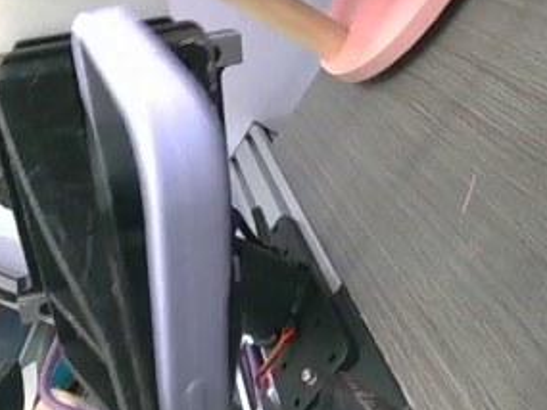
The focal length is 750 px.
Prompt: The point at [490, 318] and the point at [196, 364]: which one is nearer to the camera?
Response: The point at [196, 364].

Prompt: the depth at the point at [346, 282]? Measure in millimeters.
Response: Approximately 519mm.

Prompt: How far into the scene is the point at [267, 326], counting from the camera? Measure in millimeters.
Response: Approximately 526mm.

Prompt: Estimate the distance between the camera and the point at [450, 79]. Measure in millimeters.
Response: Approximately 525mm.

